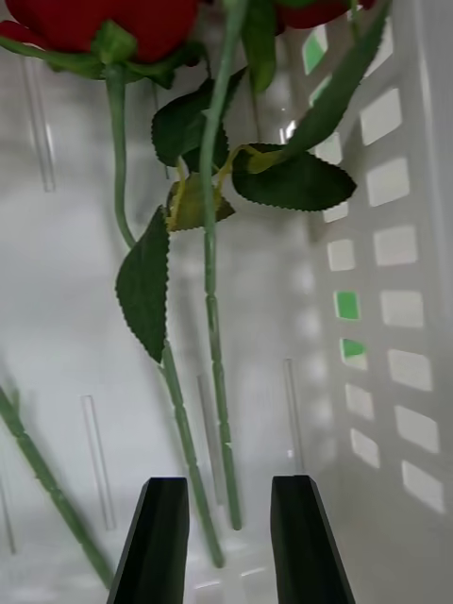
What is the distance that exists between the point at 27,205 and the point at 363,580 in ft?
0.870

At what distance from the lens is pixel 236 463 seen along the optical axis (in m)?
0.201

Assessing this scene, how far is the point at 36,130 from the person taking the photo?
178mm

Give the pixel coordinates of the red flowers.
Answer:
[86,24]

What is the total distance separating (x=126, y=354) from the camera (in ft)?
0.616

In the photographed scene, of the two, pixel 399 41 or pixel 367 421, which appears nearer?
pixel 399 41

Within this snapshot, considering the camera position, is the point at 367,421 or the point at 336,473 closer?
the point at 367,421

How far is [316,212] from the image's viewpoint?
19.6 cm

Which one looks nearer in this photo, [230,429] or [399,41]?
[399,41]

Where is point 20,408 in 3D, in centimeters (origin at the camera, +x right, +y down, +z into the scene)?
(-9.7, 5.1, 17.7)

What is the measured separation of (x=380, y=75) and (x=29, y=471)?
0.766 ft

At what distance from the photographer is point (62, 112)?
0.590 ft

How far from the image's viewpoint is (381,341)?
0.164m

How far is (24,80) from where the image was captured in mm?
176

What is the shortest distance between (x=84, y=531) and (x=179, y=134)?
20.1 cm

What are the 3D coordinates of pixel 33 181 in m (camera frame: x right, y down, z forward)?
(-0.091, -0.059, 0.179)

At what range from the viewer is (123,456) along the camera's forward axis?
18.9 centimetres
